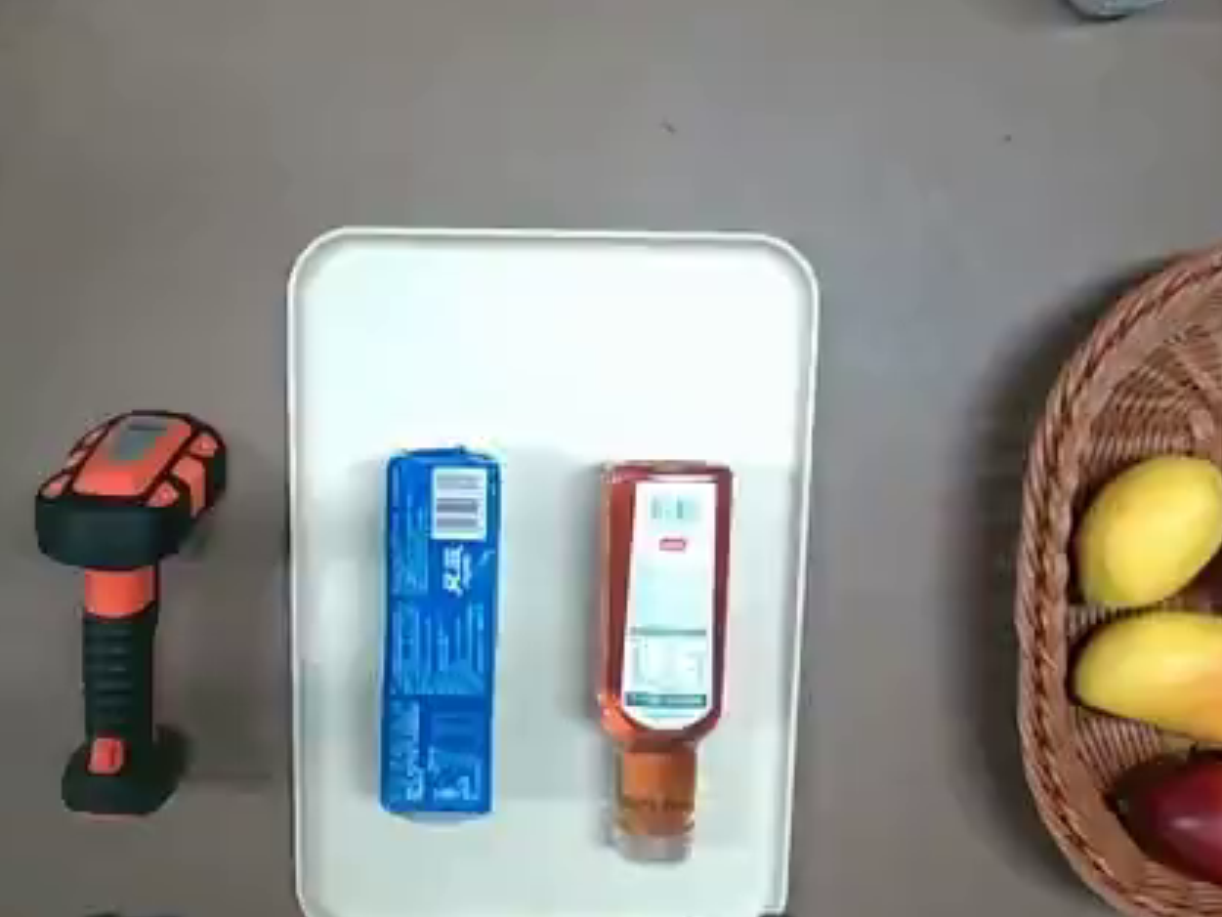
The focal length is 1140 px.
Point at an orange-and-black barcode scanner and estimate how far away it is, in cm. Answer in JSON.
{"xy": [121, 602], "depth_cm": 51.7}
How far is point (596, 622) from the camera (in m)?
0.599
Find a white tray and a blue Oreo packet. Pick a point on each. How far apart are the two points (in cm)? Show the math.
White tray: at (552, 344), depth: about 57.7 cm
Blue Oreo packet: at (435, 631), depth: about 54.3 cm
Offset across the image: about 15.6 cm
Depth offset = 57.7 - 54.3 = 3.4 cm
Distance = sqrt(offset across the image^2 + depth offset^2) = sqrt(15.6^2 + 3.4^2) = 16.0 cm
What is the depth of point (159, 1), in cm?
55.3
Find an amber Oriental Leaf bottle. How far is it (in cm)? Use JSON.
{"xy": [663, 646], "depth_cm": 53.8}
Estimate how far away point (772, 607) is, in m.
0.596
